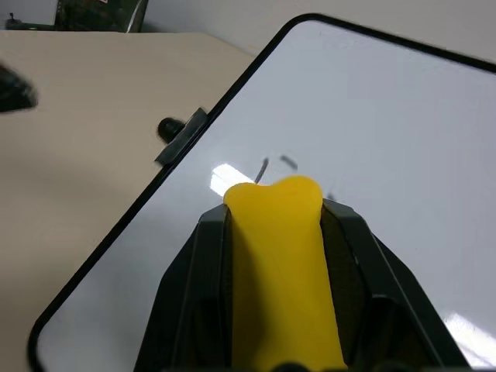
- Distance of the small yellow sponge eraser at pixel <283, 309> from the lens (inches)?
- The distance from the camera to the small yellow sponge eraser at pixel <283, 309> is 3.4 in.
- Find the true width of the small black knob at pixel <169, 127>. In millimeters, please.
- The true width of the small black knob at pixel <169, 127> is 11 mm.
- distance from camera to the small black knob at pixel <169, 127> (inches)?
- Relative to the camera, the small black knob at pixel <169, 127> sits at a depth of 5.7 in.
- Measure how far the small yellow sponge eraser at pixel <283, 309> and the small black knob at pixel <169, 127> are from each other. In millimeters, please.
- A string stretched from the small yellow sponge eraser at pixel <283, 309> to the small black knob at pixel <169, 127> would measure 97 mm.
